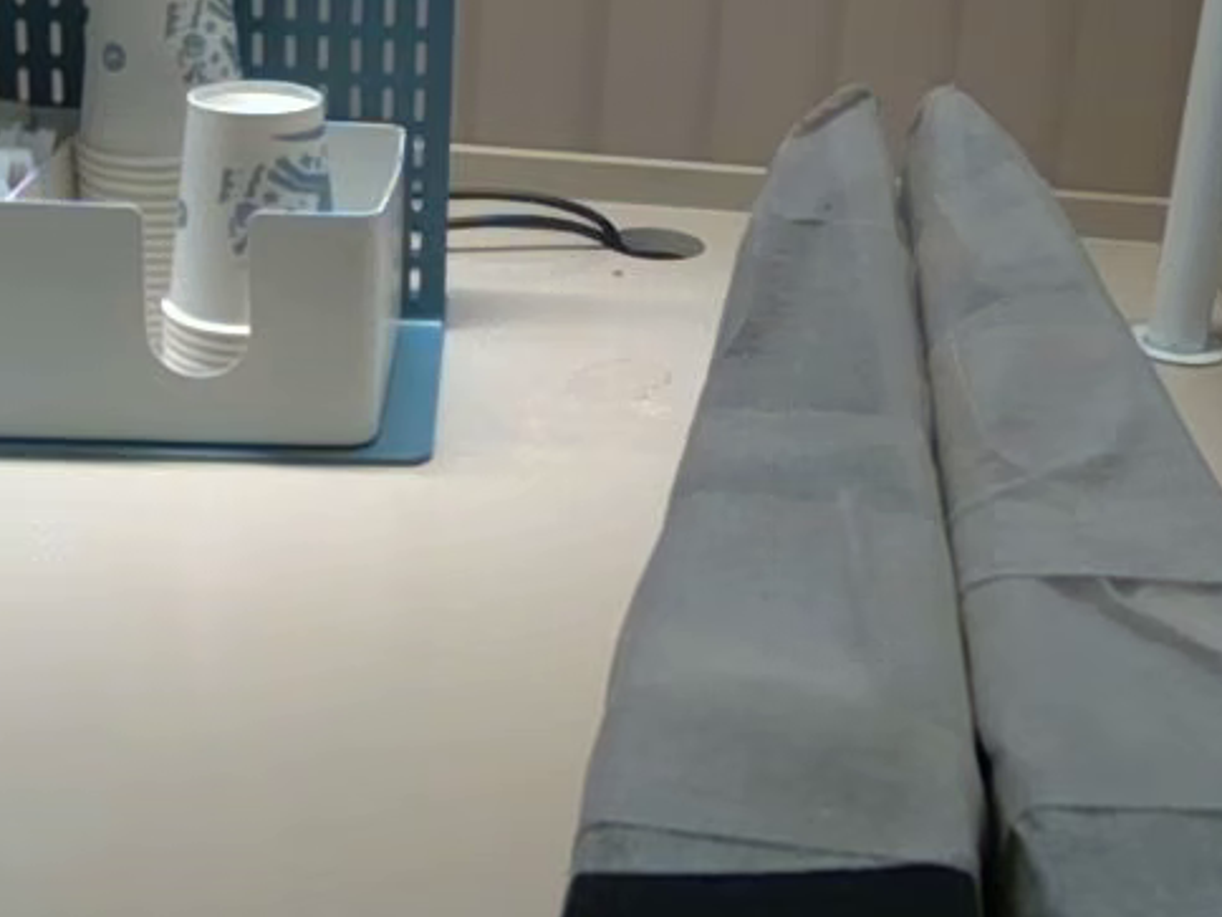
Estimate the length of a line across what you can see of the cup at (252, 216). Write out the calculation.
Real span ≈ 9.7 cm
Opposite edges: (243, 325), (265, 81)
Span in the image = sqrt((265 - 243)^2 + (325 - 81)^2) = 245 px
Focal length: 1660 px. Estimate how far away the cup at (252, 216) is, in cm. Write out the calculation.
Distance = focal length * real span / span in the image = 1660 * 9.7 / 245 = 65.7 cm
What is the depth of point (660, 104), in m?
1.047
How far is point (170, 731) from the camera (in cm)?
49.4
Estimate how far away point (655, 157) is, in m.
1.058
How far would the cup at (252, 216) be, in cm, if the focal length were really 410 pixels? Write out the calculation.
Distance = focal length * real span / span in the image = 410 * 9.7 / 245 = 16.2 cm
